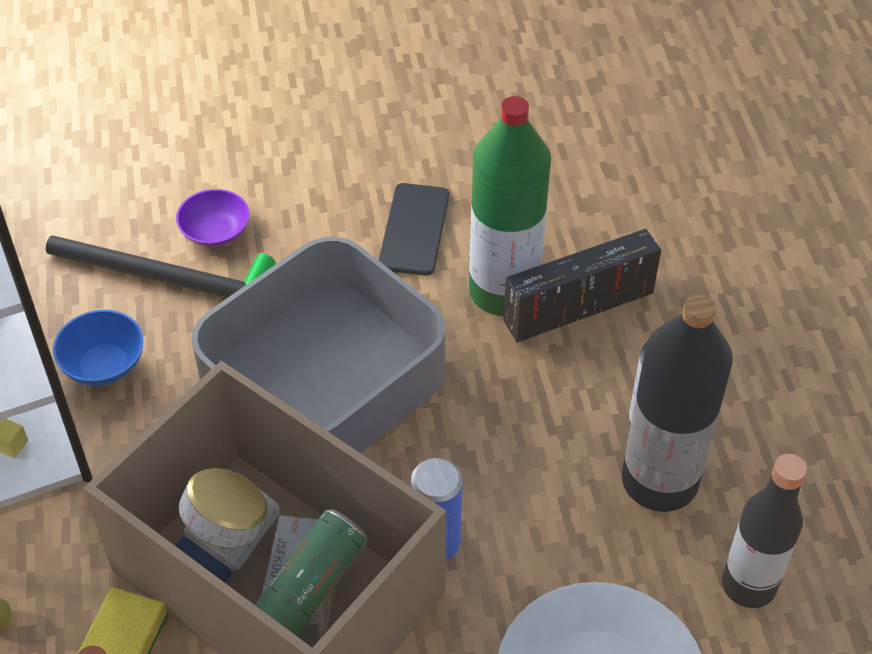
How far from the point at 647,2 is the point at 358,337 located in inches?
29.53

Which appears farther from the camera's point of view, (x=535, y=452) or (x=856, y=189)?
(x=856, y=189)

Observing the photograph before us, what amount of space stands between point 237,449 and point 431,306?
27.6 cm

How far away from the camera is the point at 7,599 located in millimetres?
1570

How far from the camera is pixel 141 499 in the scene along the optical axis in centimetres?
154.6

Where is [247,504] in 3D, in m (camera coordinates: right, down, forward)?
(-0.190, 0.179, 1.481)

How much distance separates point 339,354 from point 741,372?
48.2 centimetres

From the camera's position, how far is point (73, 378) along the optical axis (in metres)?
1.704

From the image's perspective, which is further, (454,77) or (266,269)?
(454,77)

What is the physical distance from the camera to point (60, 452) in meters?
1.670

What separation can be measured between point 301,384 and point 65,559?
1.102 feet

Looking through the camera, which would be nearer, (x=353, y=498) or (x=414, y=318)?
(x=353, y=498)

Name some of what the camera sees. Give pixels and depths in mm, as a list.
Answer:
- bin (330, 340): 1782 mm
- bottle (676, 408): 1483 mm

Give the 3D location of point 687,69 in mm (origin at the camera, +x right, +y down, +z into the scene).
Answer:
(357, -365, 2086)

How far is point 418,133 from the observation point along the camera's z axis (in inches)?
78.97

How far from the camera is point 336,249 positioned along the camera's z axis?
1.781 meters

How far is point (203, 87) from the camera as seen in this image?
206.1 cm

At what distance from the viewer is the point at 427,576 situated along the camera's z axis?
1.497 m
